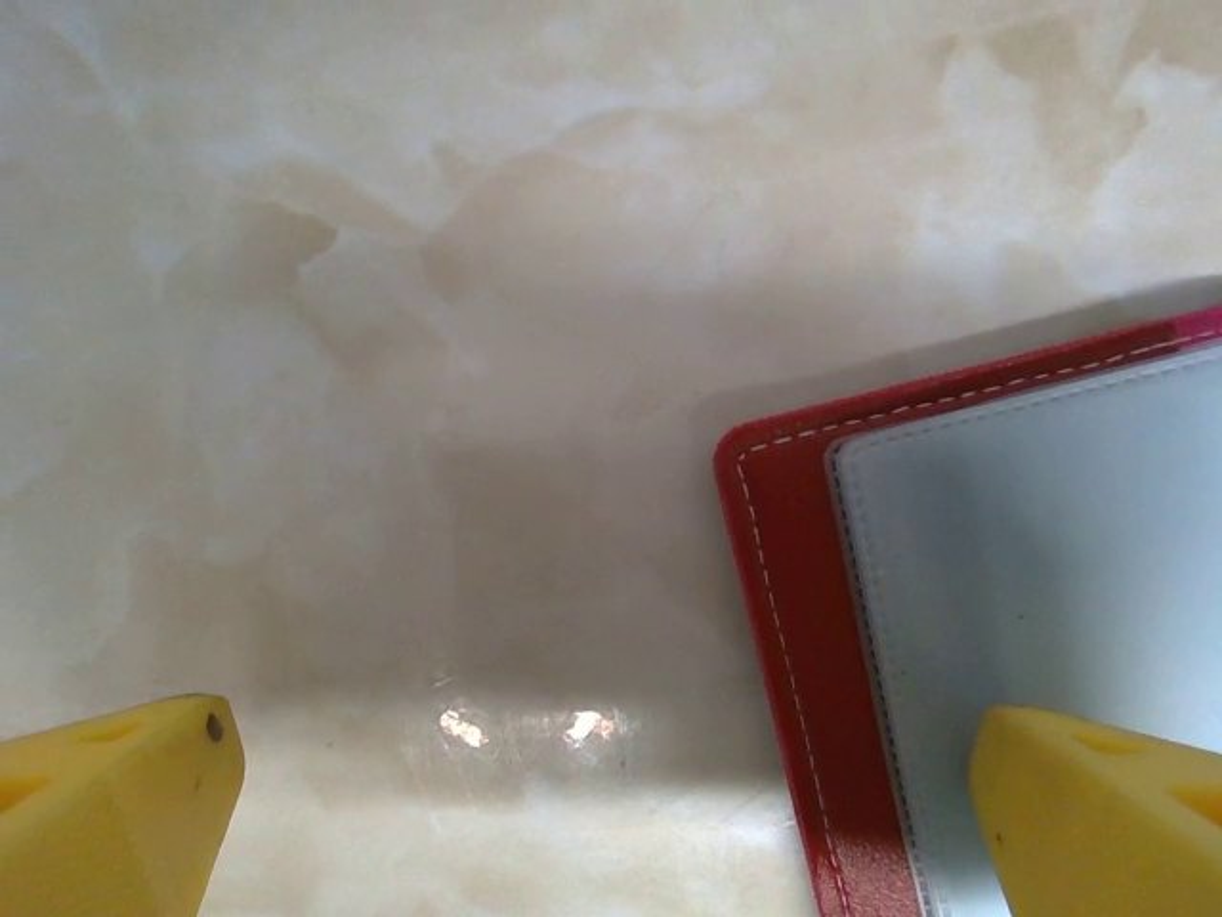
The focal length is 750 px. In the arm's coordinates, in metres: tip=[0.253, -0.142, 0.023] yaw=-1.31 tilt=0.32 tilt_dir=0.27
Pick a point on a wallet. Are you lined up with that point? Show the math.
Wallet: at (961, 543)
Going straight down, the gripper lands at: (604, 694)
Offset right in the picture ≈ 0.047 m
Offset up in the picture ≈ 0.024 m
Picture right, in the arm's axes = (cos(yaw), sin(yaw)) = (cos(-1.31), sin(-1.31)) = (0.258, -0.966)
Picture up, in the arm's axes = (-sin(yaw), cos(yaw)) = (0.966, 0.258)
Move = offset right * picture right + offset up * picture up = 0.047 * (0.258, -0.966) + 0.024 * (0.966, 0.258) = (0.035, -0.039) m
Target = tip + move = (0.253, -0.142) + (0.035, -0.039) = (0.288, -0.181) m
Distance to move = sqrt(0.035^2 + (-0.039)^2) = 0.052 m
Lined up (within 0.02 m)? 0.052 >= 0.02, so no
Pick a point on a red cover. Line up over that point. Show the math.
Red cover: at (778, 505)
Going straight down, the gripper lands at: (604, 694)
Offset right in the picture ≈ 0.023 m
Offset up in the picture ≈ 0.028 m
Picture right, in the arm's axes = (cos(yaw), sin(yaw)) = (cos(-1.31), sin(-1.31)) = (0.258, -0.966)
Picture up, in the arm's axes = (-sin(yaw), cos(yaw)) = (0.966, 0.258)
Move = offset right * picture right + offset up * picture up = 0.023 * (0.258, -0.966) + 0.028 * (0.966, 0.258) = (0.033, -0.015) m
Target = tip + move = (0.253, -0.142) + (0.033, -0.015) = (0.286, -0.157) m
Distance to move = sqrt(0.033^2 + (-0.015)^2) = 0.036 m
Lined up to begin with (within 0.02 m)? 0.036 >= 0.02, so no
